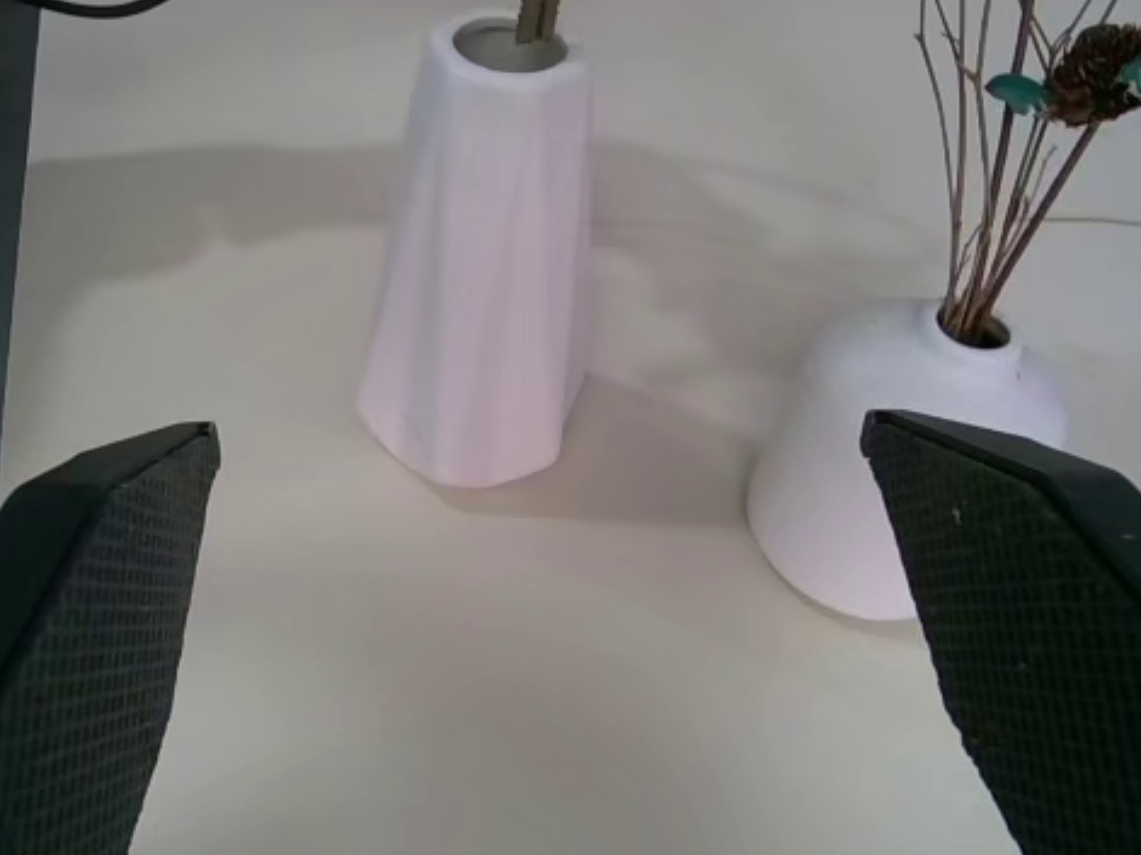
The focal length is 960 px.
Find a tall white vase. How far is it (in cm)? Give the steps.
Location: (473, 381)
Edges: (391, 236), (584, 272)
Span in pixels = √((584 − 391)² + (272 − 236)²) = 196 px
True span ≈ 5.5 cm
Distance from the camera = focal length × true span ÷ span in pixels = 960 × 5.5 ÷ 196 = 26.9 cm
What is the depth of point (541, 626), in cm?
29.1
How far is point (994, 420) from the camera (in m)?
0.25
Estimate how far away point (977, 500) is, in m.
0.08
